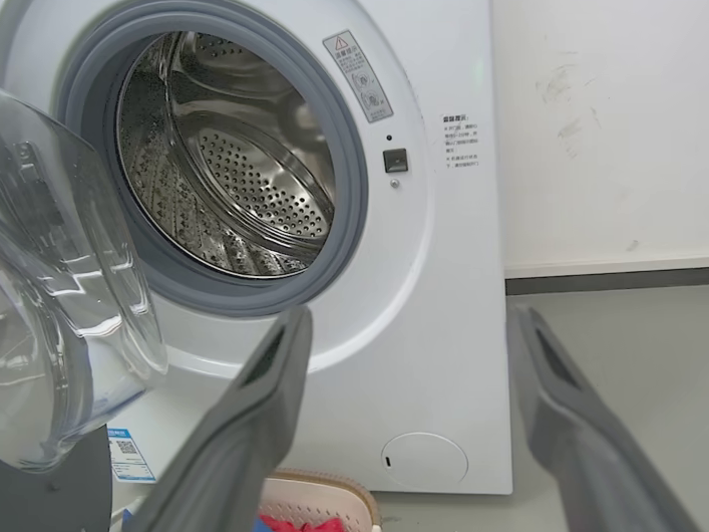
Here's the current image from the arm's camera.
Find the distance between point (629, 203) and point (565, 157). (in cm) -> 17.1
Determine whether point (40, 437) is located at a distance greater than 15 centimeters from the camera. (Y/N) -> Y.
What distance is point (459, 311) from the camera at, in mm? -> 516
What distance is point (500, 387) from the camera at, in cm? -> 55.0
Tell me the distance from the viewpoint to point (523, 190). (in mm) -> 1038
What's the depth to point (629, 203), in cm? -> 99.5
